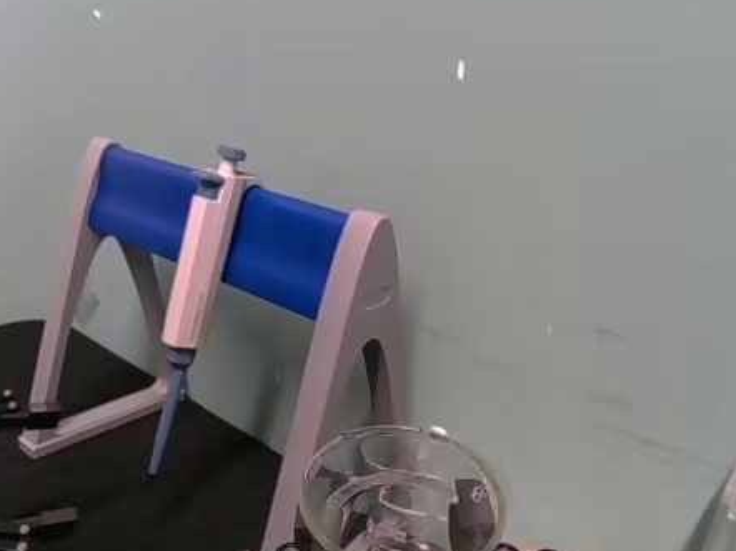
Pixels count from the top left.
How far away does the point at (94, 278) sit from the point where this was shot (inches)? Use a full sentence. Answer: The depth of the point at (94, 278) is 30.4 in.
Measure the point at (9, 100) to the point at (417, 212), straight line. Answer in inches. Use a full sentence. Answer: A string stretched from the point at (9, 100) to the point at (417, 212) would measure 24.3 in.
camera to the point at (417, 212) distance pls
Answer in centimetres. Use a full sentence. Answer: The depth of the point at (417, 212) is 47.1 cm.
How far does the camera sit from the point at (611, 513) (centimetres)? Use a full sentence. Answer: The camera sees the point at (611, 513) at a depth of 42.1 cm.
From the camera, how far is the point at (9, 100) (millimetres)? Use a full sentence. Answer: Relative to the camera, the point at (9, 100) sits at a depth of 816 mm.
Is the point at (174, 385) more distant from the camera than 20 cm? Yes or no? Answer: Yes.
